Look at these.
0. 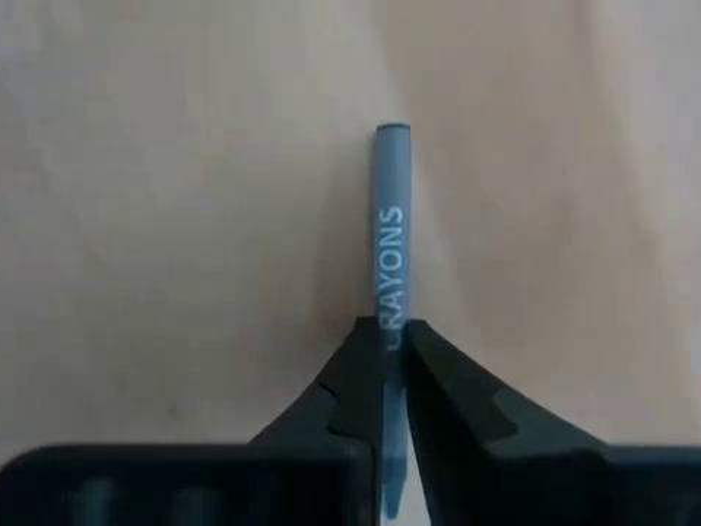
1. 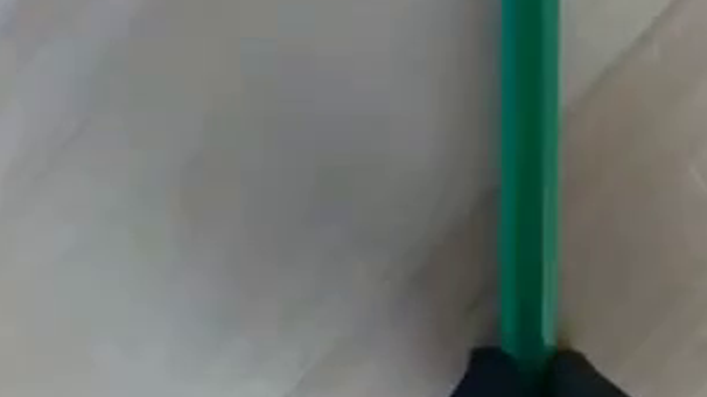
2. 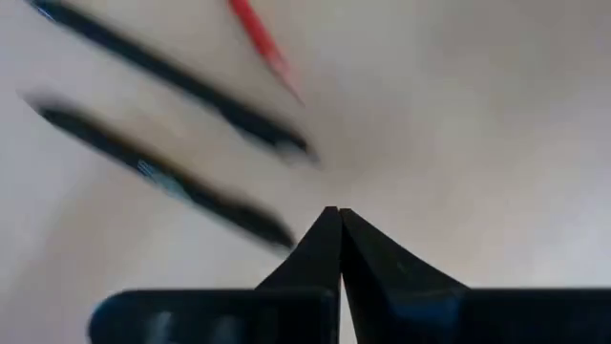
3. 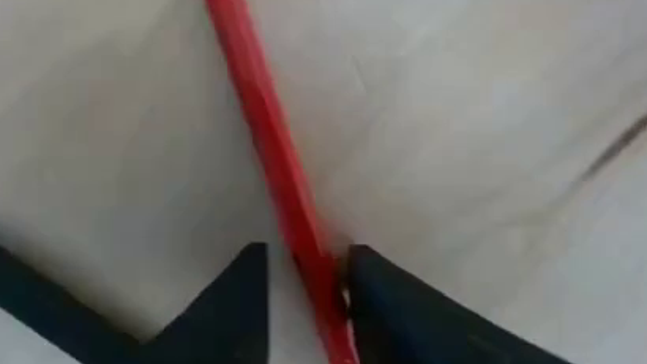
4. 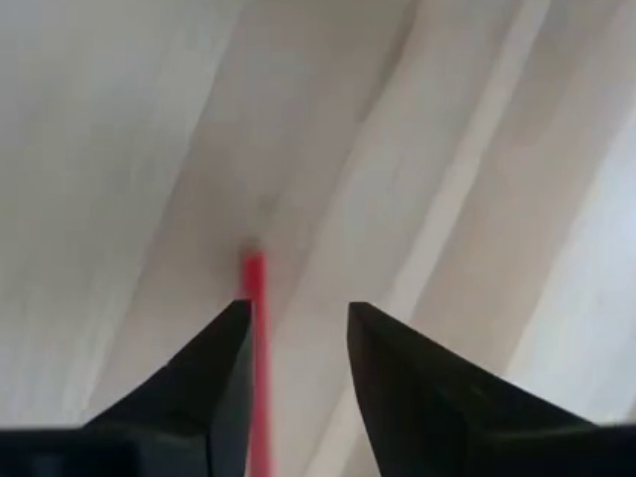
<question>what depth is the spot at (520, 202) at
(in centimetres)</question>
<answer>Relative to the camera, the spot at (520, 202) sits at a depth of 18.4 cm.</answer>
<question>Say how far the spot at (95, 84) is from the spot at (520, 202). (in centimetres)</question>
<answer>The straight-line distance between the spot at (95, 84) and the spot at (520, 202) is 14.8 cm.</answer>
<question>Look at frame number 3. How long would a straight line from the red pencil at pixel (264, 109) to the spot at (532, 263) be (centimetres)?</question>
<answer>In the real scene, the red pencil at pixel (264, 109) and the spot at (532, 263) are separated by 4.8 cm, point to point.</answer>
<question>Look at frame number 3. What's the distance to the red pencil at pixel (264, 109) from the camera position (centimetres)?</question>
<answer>The z-distance from the camera to the red pencil at pixel (264, 109) is 7.7 cm.</answer>
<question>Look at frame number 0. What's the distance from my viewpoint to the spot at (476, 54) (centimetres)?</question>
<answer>The depth at the spot at (476, 54) is 10.5 cm.</answer>
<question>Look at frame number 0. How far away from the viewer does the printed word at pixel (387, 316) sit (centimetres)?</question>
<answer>Looking through the camera, the printed word at pixel (387, 316) is about 10.0 cm away.</answer>
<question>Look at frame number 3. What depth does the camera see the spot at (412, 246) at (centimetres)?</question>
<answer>From where the picture was taken, the spot at (412, 246) is about 8.2 cm away.</answer>
